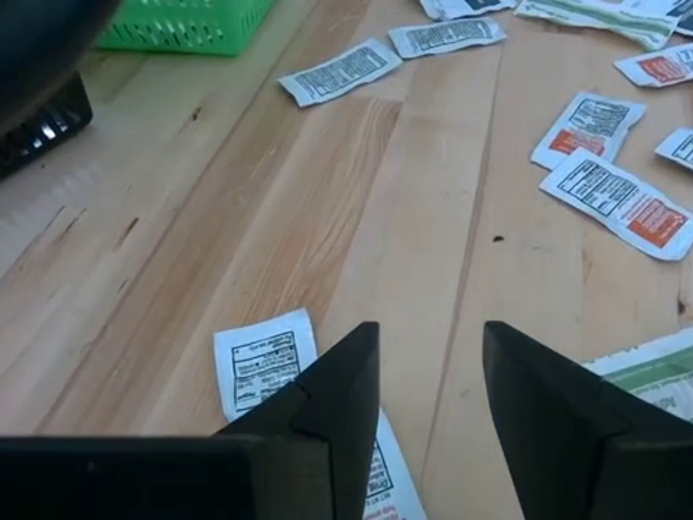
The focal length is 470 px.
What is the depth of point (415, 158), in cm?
21.3
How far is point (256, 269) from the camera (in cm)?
18.0
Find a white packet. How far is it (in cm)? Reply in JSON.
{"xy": [601, 189], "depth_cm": 19.5}
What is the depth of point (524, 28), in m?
0.275
